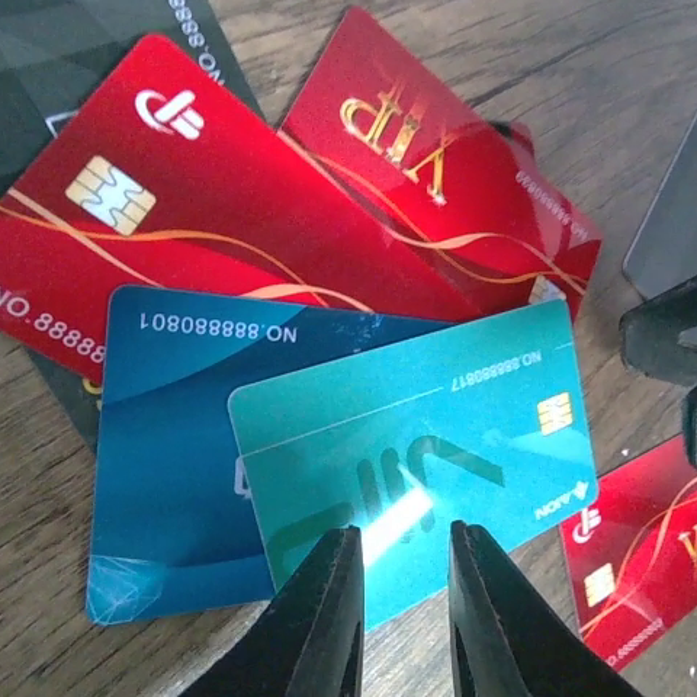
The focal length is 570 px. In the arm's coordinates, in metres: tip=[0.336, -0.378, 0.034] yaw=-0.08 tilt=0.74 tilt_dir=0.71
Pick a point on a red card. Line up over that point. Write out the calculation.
Red card: pixel (466, 199)
Where the gripper would land: (356, 537)
Offset right in the image ≈ 0.027 m
Offset up in the image ≈ 0.071 m
Image right, in the arm's axes = (cos(yaw), sin(yaw)) = (cos(-0.08), sin(-0.08)) = (0.997, -0.080)
Image up, in the arm's axes = (-sin(yaw), cos(yaw)) = (0.080, 0.997)
Move = offset right · image right + offset up · image up = 0.027 · (0.997, -0.080) + 0.071 · (0.080, 0.997) = (0.033, 0.069) m
Goal = tip + move = (0.336, -0.378) + (0.033, 0.069) = (0.369, -0.309) m
Length of the move = √(0.033² + 0.069²) = 0.076 m
Lined up to begin with (within 0.02 m)? 0.076 ≥ 0.02, so no
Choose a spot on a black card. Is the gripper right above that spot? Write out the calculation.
Black card: pixel (18, 64)
Where the gripper would land: (356, 537)
Offset right in the image ≈ -0.057 m
Offset up in the image ≈ 0.079 m
Image right, in the arm's axes = (cos(yaw), sin(yaw)) = (cos(-0.08), sin(-0.08)) = (0.997, -0.080)
Image up, in the arm's axes = (-sin(yaw), cos(yaw)) = (0.080, 0.997)
Move = offset right · image right + offset up · image up = -0.057 · (0.997, -0.080) + 0.079 · (0.080, 0.997) = (-0.051, 0.083) m
Goal = tip + move = (0.336, -0.378) + (-0.051, 0.083) = (0.285, -0.295) m
Length of the move = √((-0.051)² + 0.083²) = 0.097 m
Lined up (within 0.02 m)? 0.097 ≥ 0.02, so no
